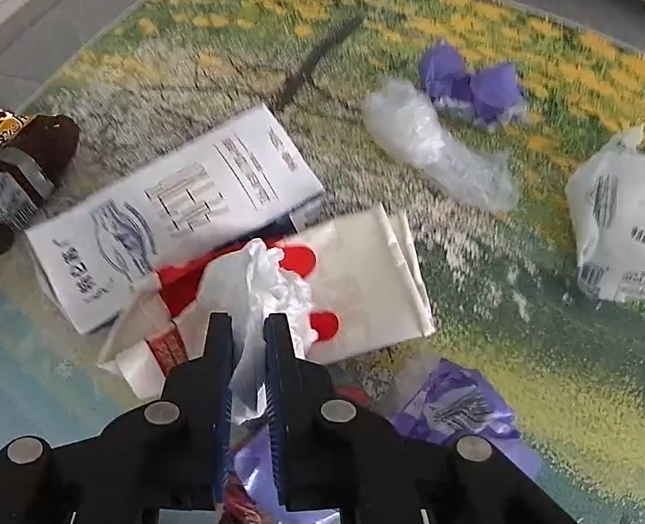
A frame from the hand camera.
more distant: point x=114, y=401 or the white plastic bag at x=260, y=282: Point x=114, y=401
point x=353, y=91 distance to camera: 25.6 cm
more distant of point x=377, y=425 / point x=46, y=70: Point x=46, y=70
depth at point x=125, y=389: 18.0 cm
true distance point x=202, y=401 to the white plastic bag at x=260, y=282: 4.9 cm
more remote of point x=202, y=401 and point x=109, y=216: Point x=109, y=216
